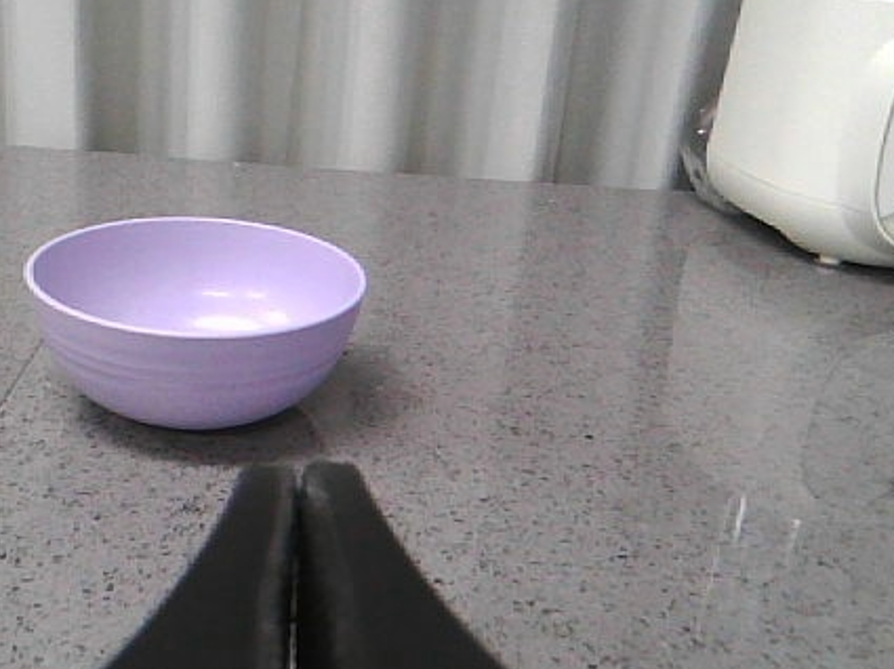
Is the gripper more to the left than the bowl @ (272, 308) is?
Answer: No.
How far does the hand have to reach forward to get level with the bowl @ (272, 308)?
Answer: 329 mm.
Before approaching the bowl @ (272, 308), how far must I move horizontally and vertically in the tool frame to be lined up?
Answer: 10 mm left, 108 mm down.
